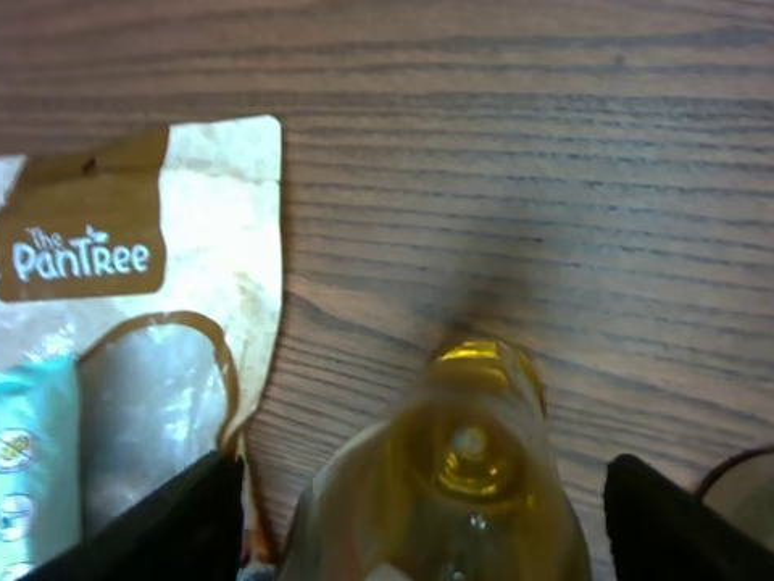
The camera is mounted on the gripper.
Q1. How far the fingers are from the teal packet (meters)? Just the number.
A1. 0.148

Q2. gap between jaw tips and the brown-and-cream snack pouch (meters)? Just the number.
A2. 0.165

